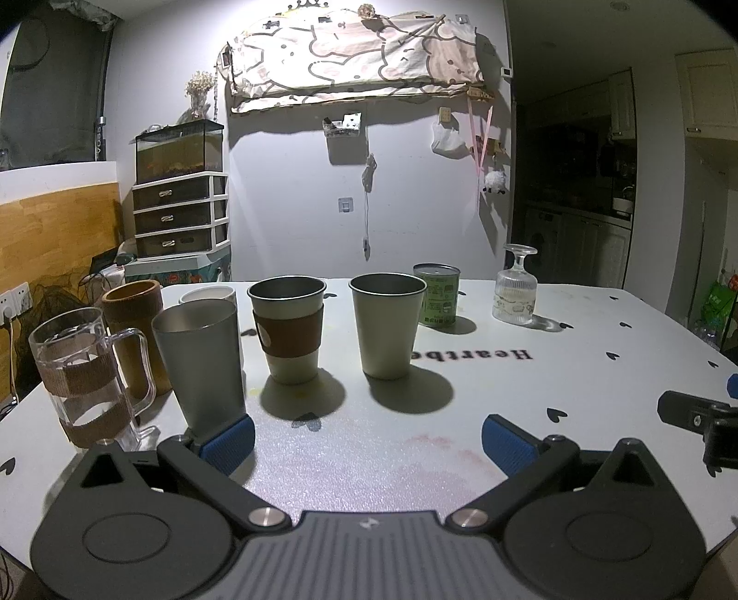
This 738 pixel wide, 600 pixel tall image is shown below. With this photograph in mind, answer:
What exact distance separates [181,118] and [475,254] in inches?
51.46

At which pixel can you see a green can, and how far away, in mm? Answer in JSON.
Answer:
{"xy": [436, 294], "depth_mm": 485}

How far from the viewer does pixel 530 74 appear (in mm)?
1839

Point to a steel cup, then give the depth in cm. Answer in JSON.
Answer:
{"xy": [386, 324], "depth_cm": 34.1}

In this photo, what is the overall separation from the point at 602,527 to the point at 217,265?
1251mm

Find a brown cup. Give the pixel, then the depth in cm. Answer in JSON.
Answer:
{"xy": [137, 309], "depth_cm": 28.6}

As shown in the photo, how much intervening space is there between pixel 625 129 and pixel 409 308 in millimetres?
2270

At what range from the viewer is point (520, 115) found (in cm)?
271.6

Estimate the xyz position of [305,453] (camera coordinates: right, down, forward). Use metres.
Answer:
(-0.052, 0.096, 0.270)

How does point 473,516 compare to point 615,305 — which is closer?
point 473,516

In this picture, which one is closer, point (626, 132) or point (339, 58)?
point (339, 58)

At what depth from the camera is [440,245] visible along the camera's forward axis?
4.198 ft

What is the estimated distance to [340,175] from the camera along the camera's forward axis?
1162 millimetres

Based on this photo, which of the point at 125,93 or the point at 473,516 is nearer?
the point at 473,516

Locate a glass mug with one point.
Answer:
(83,374)

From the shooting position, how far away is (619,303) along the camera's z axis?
24.99 inches

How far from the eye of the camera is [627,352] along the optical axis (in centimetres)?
42.6

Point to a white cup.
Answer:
(209,293)

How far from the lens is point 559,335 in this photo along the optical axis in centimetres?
47.9

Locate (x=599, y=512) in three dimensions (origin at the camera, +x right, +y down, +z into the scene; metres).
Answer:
(0.047, 0.036, 0.052)

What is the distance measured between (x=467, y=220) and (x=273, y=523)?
133.8 centimetres

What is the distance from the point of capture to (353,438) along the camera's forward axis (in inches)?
11.37

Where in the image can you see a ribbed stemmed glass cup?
[514, 292]
